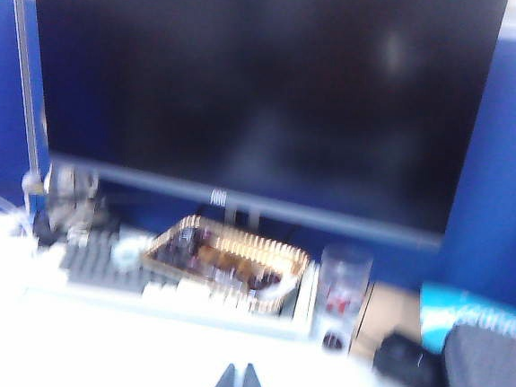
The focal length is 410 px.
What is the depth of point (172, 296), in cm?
58.9
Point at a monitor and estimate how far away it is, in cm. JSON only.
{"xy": [273, 111], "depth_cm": 52.7}
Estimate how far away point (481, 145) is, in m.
0.57
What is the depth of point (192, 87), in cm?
55.0
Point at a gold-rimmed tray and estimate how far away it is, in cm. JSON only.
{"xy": [226, 250], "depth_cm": 66.3}
